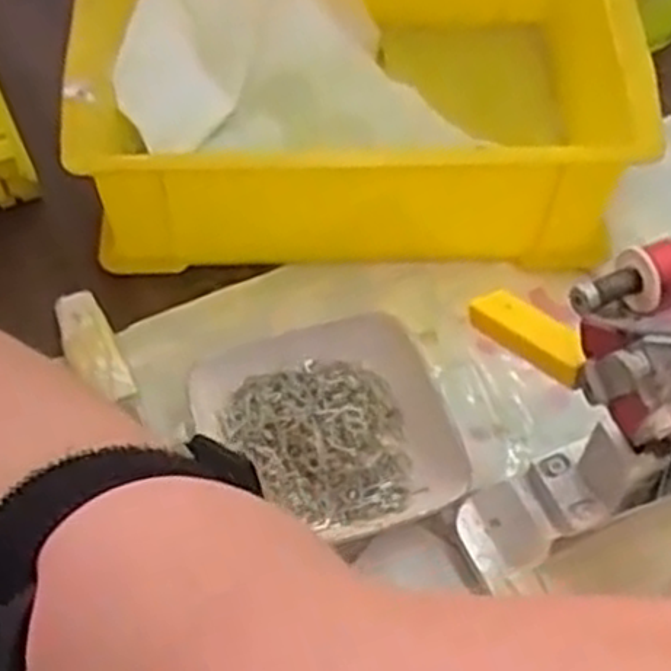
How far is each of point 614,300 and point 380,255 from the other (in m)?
0.188

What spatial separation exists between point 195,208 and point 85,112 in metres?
0.068

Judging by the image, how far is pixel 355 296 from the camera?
47.4cm

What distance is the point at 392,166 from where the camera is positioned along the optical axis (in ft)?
1.424

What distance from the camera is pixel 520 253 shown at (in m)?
0.491

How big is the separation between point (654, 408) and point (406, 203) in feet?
0.596

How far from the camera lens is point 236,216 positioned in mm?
457

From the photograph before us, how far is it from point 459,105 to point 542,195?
164 millimetres

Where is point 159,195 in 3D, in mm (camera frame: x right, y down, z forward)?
(-74, -58, 442)

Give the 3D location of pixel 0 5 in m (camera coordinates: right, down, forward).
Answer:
(-0.192, -0.187, 0.607)

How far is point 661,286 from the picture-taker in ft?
0.993

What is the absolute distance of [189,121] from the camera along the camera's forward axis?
21.10 inches

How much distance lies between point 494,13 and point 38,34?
0.827 ft

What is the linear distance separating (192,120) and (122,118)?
0.177 ft

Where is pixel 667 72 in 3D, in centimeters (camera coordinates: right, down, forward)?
(17.5, -13.7, 58.6)

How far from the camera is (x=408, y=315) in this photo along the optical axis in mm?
466

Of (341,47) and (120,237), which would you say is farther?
(341,47)

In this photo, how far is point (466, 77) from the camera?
59.7cm

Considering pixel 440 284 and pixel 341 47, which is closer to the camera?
pixel 440 284

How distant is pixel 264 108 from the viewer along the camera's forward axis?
21.43 inches

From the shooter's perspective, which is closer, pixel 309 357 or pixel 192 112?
pixel 309 357
